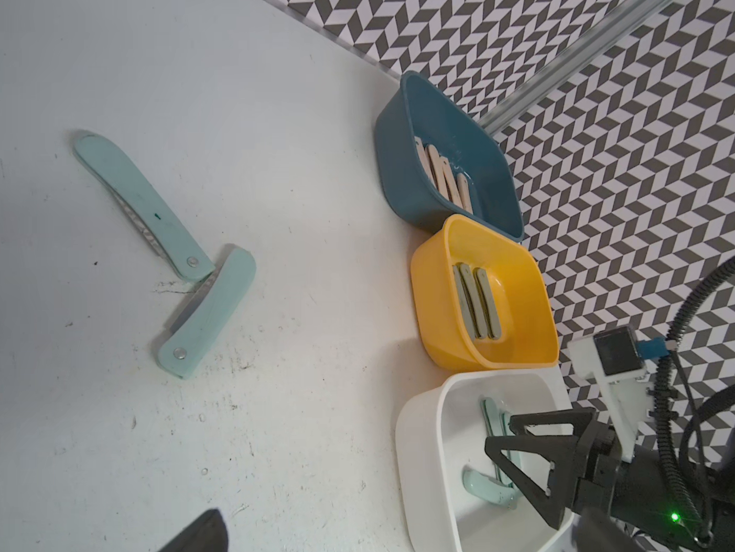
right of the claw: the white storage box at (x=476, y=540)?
yes
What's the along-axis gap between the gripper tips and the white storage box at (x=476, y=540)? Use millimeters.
approximately 169 millimeters
